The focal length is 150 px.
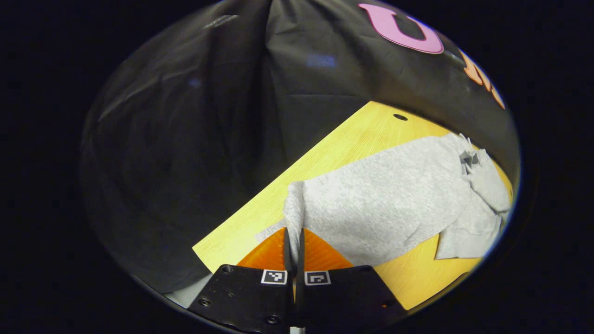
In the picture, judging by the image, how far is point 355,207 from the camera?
0.16 m

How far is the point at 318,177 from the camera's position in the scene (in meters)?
0.20

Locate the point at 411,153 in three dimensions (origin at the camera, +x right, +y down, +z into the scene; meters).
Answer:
(0.232, -0.035, 0.233)

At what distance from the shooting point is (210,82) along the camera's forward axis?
27.6 cm

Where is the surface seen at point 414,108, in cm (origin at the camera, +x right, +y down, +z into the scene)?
(47.4, -27.8, 40.8)

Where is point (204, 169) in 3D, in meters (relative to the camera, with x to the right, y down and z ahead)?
(-0.269, 0.000, 0.373)

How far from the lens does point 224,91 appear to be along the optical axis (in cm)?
33.2

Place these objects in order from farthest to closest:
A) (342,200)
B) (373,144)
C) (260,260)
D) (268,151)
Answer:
(268,151) > (373,144) > (342,200) > (260,260)

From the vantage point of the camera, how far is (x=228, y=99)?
0.36 meters

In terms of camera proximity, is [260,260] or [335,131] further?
[335,131]

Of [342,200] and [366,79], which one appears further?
[366,79]

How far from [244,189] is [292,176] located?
1.452 feet

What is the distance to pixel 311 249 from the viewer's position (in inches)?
3.94

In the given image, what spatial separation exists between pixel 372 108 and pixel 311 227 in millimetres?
504

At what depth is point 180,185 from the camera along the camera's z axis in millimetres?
312

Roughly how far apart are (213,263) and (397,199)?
244 millimetres

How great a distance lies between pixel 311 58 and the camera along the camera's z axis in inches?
16.34

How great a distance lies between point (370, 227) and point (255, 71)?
0.57 m

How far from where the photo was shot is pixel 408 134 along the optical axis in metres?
0.30

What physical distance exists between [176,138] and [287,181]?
30.2 centimetres

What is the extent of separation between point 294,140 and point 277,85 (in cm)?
31.7

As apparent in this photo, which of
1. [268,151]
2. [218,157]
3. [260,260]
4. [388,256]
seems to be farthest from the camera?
[268,151]
